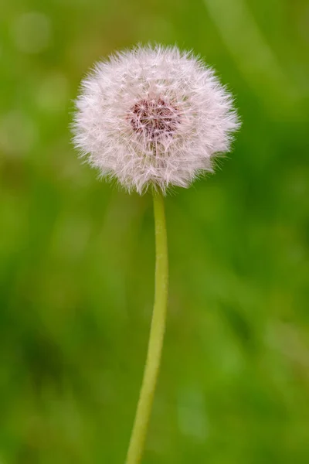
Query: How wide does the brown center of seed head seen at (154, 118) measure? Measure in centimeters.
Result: Close to 1.3cm.
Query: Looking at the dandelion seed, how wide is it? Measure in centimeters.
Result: About 4.1cm, judging by the image.
